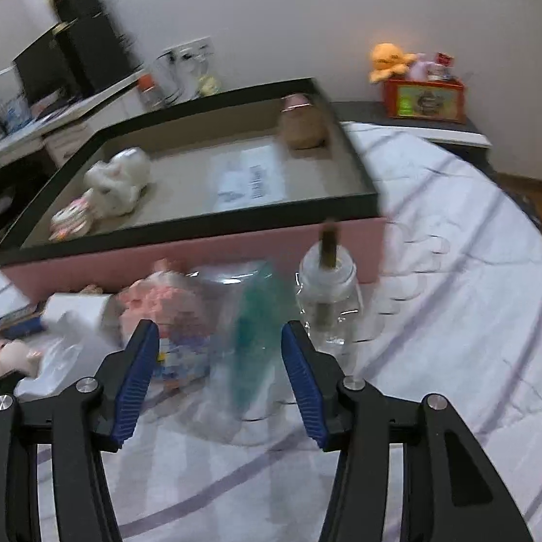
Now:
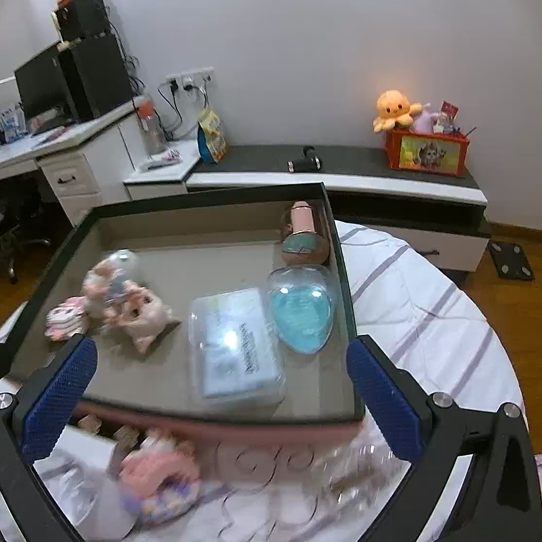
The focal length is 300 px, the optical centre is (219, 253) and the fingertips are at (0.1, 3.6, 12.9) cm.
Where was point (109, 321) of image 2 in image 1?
[114, 213]
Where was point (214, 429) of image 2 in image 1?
[224, 240]
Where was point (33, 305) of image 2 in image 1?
[38, 207]
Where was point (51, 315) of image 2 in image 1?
[56, 217]
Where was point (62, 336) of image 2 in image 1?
[66, 234]
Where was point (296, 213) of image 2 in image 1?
[290, 100]
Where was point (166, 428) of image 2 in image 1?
[173, 258]
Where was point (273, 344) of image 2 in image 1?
[280, 178]
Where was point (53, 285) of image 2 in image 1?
[59, 193]
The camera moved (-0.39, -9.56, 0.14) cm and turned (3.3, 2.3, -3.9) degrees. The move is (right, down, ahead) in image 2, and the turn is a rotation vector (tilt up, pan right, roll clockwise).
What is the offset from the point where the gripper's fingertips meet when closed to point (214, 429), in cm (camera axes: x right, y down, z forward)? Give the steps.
Same point in image 1: (224, 240)
Lens distortion: too large to triangulate
Depth by eye: about 15.1 cm
Right of the camera: about -0.3 cm
Down from the camera: about 10.2 cm
From the fingertips = (right, down, depth) - fingertips = (-0.3, 10.2, 15.1) - (0.1, 3.6, 12.9) = (-0.4, 6.6, 2.2) cm
Would closing now pinch that exact spot? no
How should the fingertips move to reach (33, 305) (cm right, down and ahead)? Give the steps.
Same point in image 1: (38, 207)
Lens distortion: too large to triangulate
Depth by eye: about 24.6 cm
Right of the camera: about -18.0 cm
Down from the camera: about 5.1 cm
From the fingertips = (right, down, depth) - fingertips = (-18.0, 5.1, 24.6) - (0.1, 3.6, 12.9) = (-18.1, 1.5, 11.7) cm
Would closing now pinch that exact spot? no
